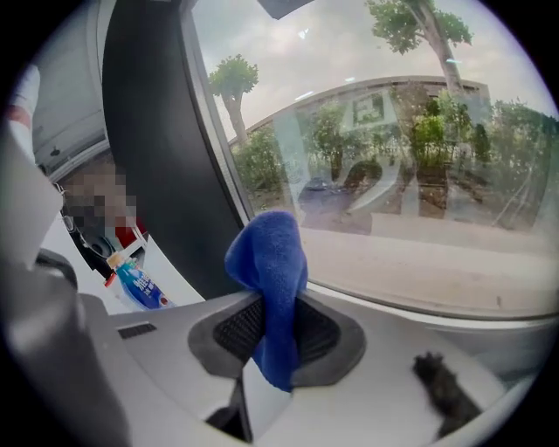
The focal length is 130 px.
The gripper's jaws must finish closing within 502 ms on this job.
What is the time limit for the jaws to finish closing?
502 ms

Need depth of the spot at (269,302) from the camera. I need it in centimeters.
Somewhere near 8.6 centimeters.

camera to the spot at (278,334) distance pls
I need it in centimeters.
It's roughly 8.2 centimeters from the lens.

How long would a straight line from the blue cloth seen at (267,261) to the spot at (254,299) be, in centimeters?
Approximately 2.9 centimeters.

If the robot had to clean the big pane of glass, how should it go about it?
Wipe it with light, even pressure and keep the hard jaws from scraping the glass.

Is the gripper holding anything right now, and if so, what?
Yes, it is holding a soft blue cloth between its dark jaws.

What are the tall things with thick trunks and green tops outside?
Trees

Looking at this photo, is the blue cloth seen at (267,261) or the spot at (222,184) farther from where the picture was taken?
Farther: the spot at (222,184)

